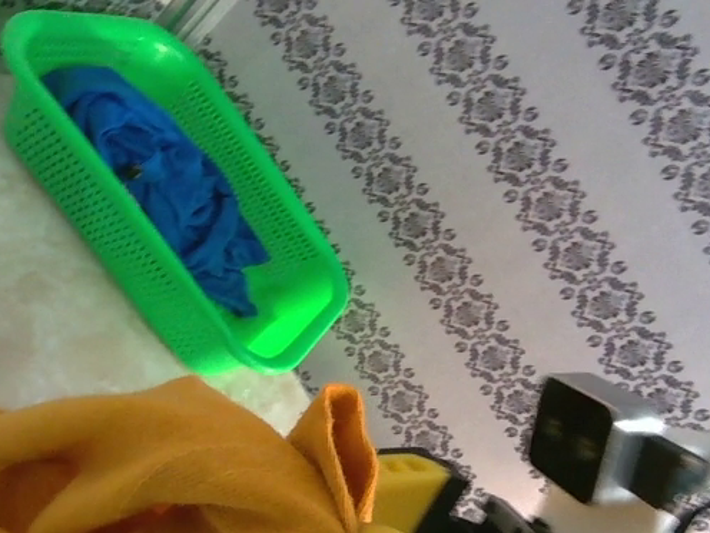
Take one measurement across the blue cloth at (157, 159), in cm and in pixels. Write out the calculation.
Real size: about 25.5 cm
Edges: (86, 68), (241, 268)
Size in the image = sqrt((241 - 86)^2 + (268 - 68)^2) = 253 px
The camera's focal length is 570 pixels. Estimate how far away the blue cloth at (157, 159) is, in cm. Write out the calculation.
Distance from the camera = focal length * real size / size in the image = 570 * 25.5 / 253 = 57.5 cm
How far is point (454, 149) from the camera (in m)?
0.60
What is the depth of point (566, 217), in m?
0.58
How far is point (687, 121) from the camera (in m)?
0.51
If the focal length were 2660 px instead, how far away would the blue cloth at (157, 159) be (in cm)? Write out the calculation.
Distance from the camera = focal length * real size / size in the image = 2660 * 25.5 / 253 = 268.1 cm
